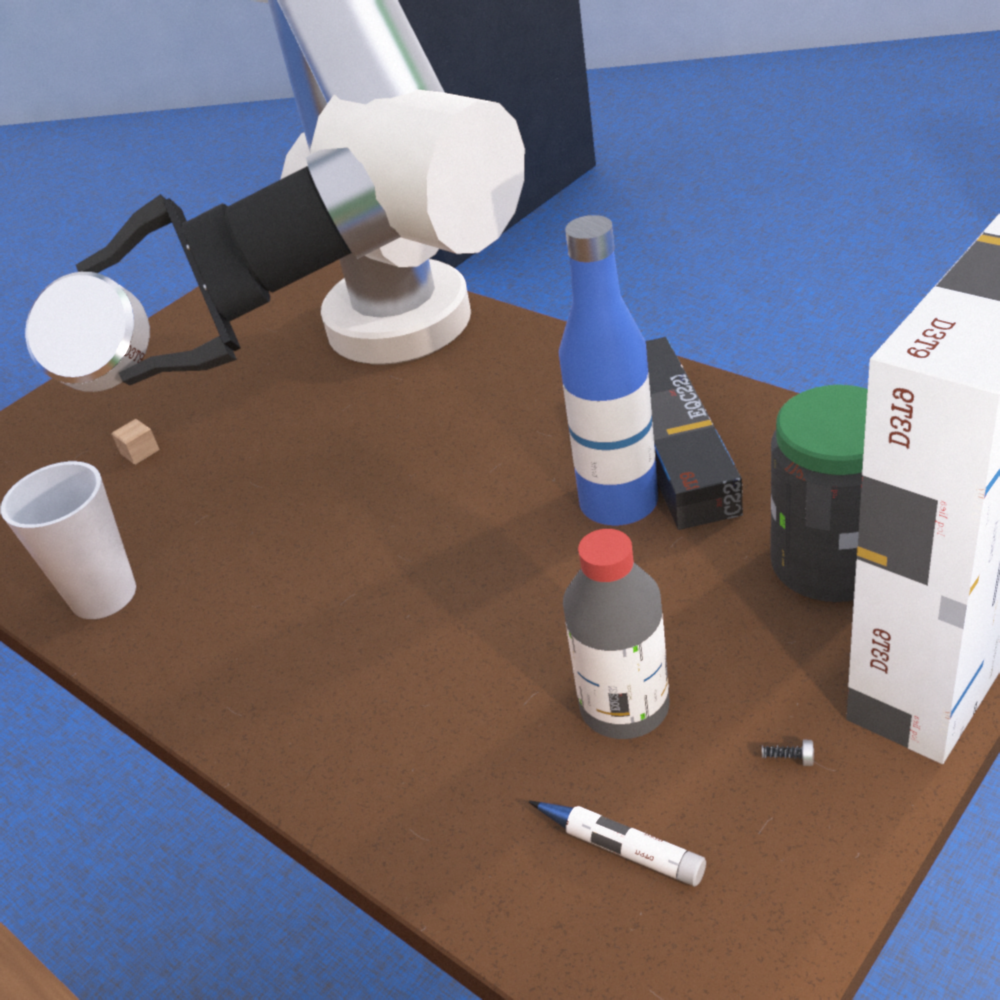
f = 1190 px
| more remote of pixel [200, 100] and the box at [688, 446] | pixel [200, 100] |
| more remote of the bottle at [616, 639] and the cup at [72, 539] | the cup |
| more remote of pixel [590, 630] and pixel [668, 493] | pixel [668, 493] |
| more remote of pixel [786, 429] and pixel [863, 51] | pixel [863, 51] |
